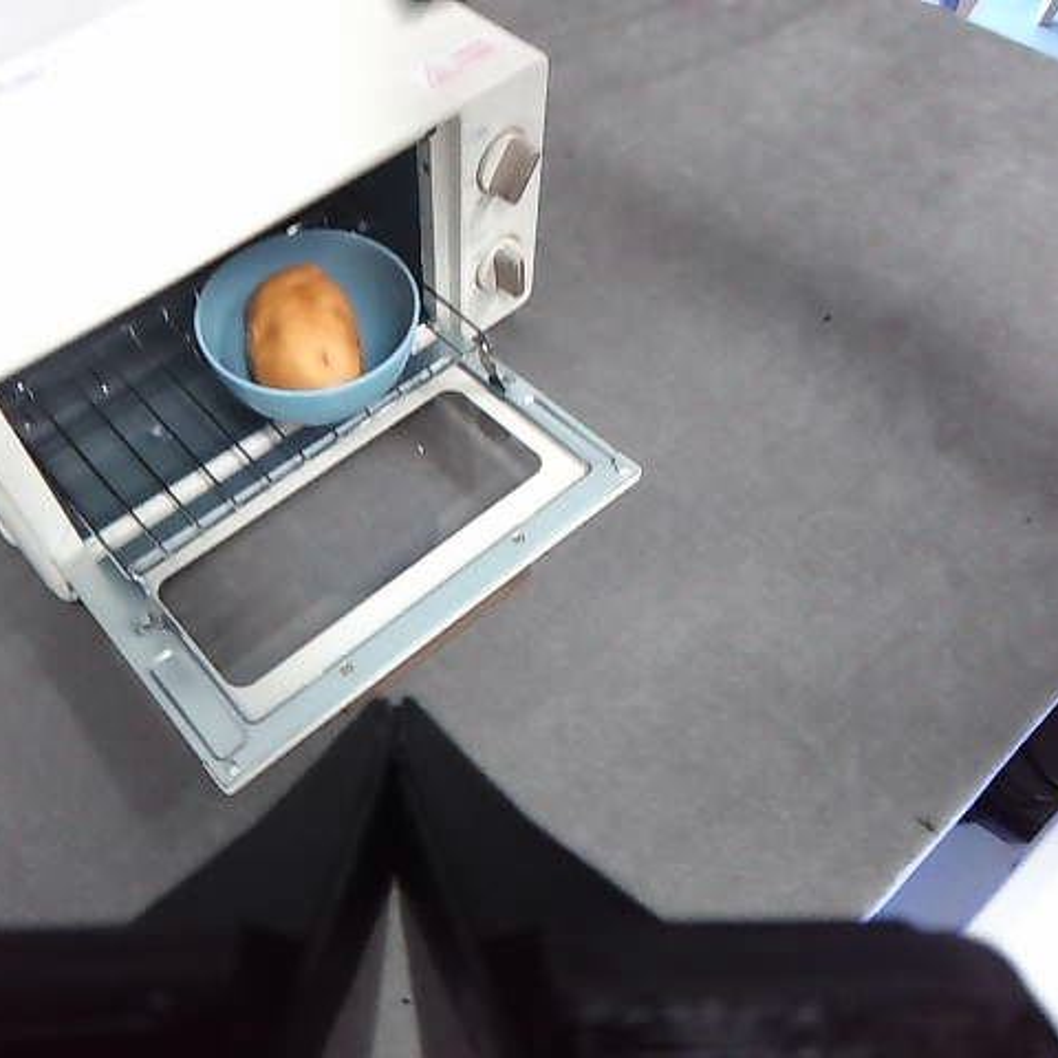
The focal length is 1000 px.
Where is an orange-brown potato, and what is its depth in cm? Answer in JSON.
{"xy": [303, 329], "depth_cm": 55.3}
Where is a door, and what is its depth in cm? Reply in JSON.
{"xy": [552, 441], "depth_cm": 59.1}
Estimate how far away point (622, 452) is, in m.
0.633
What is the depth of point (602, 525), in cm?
60.5
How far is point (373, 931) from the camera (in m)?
0.107
